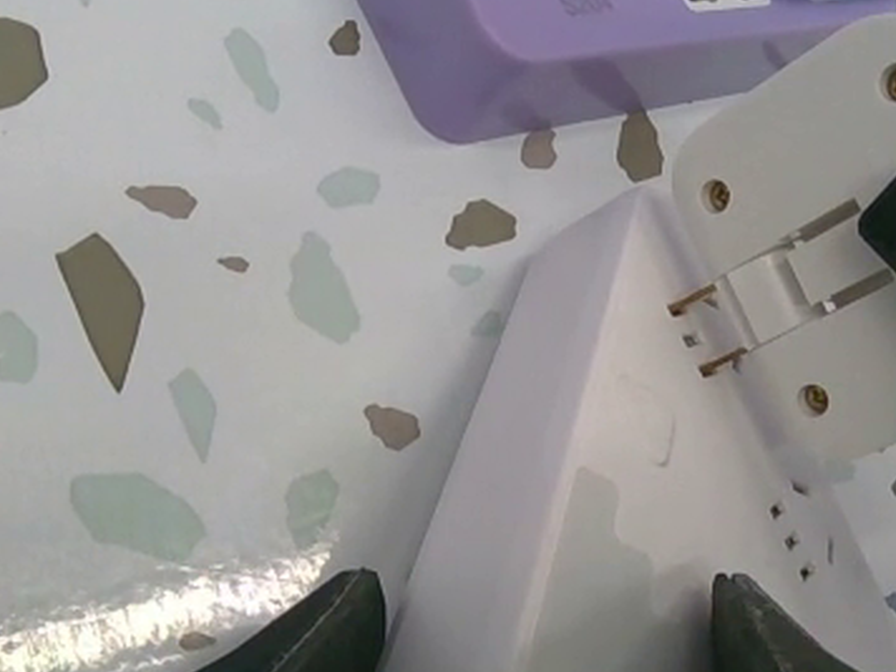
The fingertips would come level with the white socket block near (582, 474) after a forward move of 1 cm.
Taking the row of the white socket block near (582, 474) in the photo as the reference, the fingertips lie below it.
